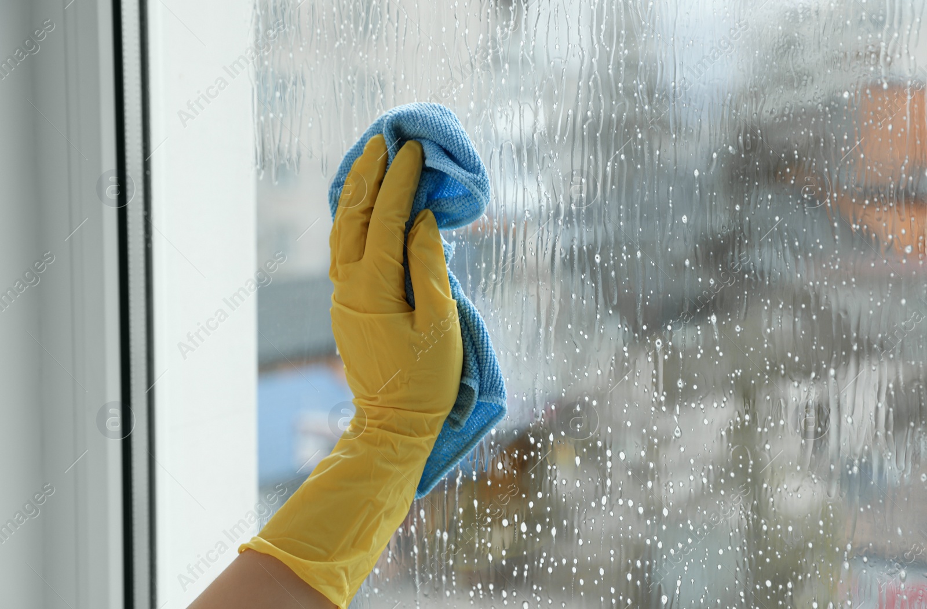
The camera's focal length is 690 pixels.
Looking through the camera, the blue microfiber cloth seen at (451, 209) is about 46.1 cm away.
